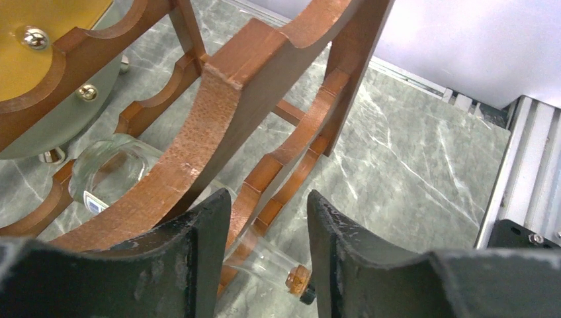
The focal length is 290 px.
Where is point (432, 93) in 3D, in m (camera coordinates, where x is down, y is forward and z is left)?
(-0.100, 0.420, -0.226)

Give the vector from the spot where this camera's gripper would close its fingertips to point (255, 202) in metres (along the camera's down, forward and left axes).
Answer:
(0.010, 0.039, 0.010)

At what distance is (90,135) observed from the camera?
371mm

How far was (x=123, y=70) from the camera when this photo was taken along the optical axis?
0.405 m

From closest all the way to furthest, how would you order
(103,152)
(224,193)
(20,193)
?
(224,193)
(103,152)
(20,193)

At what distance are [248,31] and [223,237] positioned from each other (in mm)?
87

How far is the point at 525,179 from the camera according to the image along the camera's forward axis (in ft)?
1.140

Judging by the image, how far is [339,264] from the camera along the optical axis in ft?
0.237

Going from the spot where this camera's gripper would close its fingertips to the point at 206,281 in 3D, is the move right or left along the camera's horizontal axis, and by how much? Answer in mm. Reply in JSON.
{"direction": "left", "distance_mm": 20}

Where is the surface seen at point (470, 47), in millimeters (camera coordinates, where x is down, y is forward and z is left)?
(-152, 379, -256)

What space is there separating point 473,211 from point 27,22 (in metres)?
0.491

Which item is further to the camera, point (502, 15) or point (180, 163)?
point (502, 15)

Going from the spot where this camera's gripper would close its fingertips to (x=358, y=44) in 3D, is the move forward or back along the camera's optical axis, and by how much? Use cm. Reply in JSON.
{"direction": "forward", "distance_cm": 4.5}

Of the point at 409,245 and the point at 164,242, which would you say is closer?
the point at 164,242

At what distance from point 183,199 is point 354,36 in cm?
15.8

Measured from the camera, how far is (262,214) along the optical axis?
288 mm

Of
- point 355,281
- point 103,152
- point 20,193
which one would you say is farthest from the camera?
point 20,193

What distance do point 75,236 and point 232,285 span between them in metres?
0.249

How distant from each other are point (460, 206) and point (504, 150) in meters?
0.105

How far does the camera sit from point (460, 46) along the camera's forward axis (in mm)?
384

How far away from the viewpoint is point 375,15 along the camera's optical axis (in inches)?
6.73

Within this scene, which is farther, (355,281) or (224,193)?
(224,193)

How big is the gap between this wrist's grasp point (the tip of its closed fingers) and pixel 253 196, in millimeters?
40

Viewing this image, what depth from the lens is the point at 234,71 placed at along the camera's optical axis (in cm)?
8.5

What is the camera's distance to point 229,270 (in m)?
0.277

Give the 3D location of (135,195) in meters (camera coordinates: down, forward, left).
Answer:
(0.011, 0.089, 0.045)

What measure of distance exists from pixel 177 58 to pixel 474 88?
443 mm
